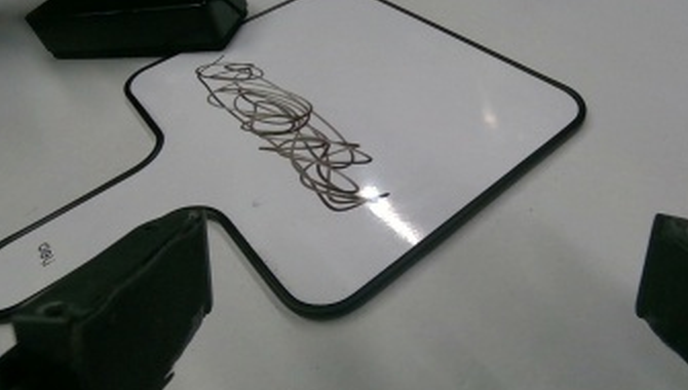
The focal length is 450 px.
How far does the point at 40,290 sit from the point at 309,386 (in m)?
0.114

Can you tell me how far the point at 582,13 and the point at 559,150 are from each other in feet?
0.372

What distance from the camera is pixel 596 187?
0.560 ft

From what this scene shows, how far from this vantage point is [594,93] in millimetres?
203

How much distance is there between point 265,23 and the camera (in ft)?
0.942

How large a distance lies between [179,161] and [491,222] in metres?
0.144

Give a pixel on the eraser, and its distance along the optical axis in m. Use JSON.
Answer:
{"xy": [136, 11], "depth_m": 0.264}

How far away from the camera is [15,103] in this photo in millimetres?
278

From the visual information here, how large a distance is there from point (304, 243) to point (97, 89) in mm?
182

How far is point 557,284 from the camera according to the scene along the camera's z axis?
0.150m

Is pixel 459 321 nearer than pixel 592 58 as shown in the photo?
Yes

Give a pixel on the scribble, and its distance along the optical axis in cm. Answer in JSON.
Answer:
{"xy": [286, 134], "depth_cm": 21.5}

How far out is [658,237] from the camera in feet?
0.254

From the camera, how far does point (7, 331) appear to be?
0.172 metres

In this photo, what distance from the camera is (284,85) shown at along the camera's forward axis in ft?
0.790

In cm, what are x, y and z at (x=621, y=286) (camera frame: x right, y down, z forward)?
(9.5, 3.1, 14.5)

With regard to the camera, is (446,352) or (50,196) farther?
(50,196)

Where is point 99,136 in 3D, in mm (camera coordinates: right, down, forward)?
(-127, -31, 242)

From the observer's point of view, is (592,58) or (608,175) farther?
(592,58)
